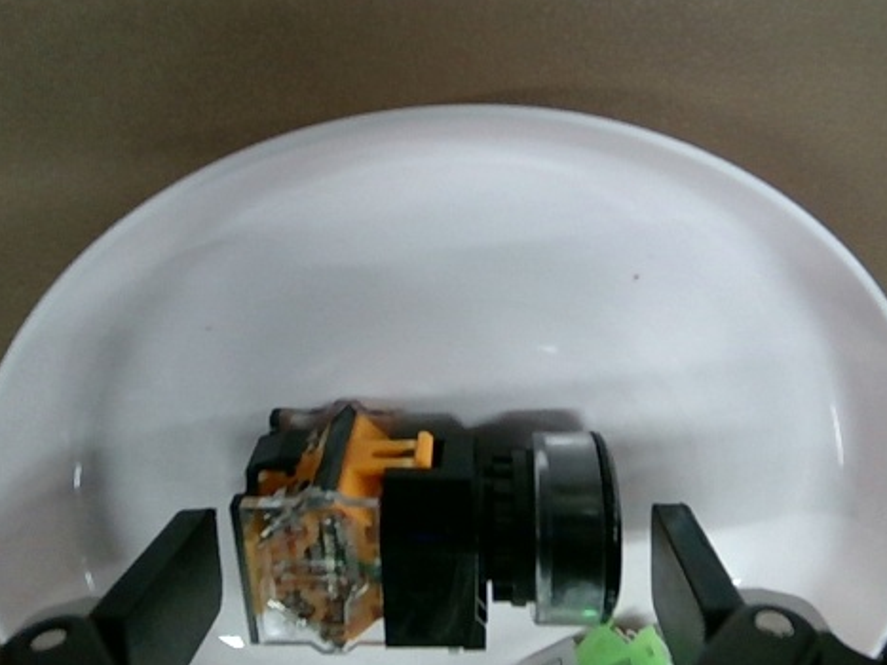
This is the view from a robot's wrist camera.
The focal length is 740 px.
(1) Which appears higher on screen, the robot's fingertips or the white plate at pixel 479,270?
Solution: In the picture, the white plate at pixel 479,270 appears higher than the robot's fingertips.
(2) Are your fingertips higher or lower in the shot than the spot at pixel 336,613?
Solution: The fingertips are higher in the shot.
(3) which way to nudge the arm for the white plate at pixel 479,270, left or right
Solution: It's right for the white plate at pixel 479,270.
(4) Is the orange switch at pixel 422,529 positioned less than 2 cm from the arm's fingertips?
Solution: nope
